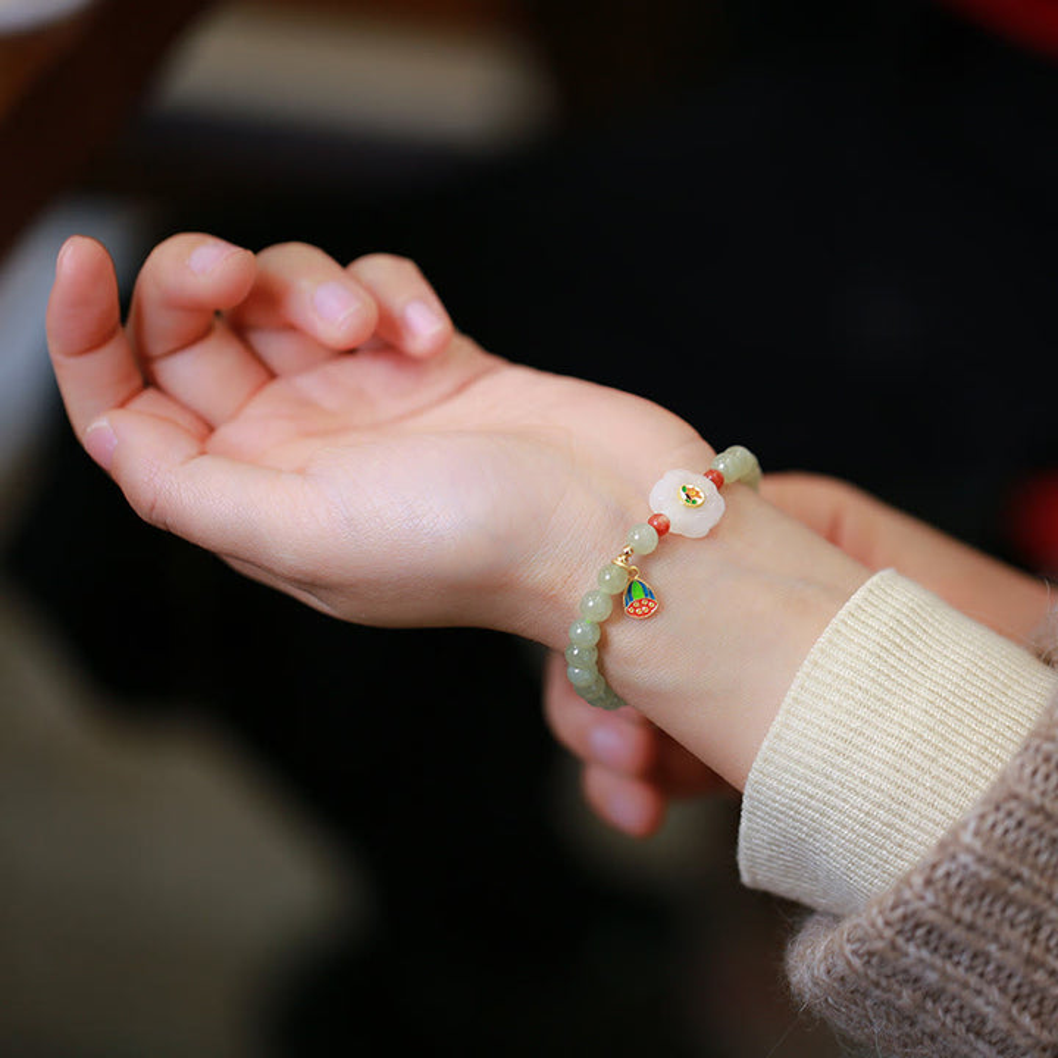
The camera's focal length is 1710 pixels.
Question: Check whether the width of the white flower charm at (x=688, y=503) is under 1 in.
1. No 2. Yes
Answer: 2

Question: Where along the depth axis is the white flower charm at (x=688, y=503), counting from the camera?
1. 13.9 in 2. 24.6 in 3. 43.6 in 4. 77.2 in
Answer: 1

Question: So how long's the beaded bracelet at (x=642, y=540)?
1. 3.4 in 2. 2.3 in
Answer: 2

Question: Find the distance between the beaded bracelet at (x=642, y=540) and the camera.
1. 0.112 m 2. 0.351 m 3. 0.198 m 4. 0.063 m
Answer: 2

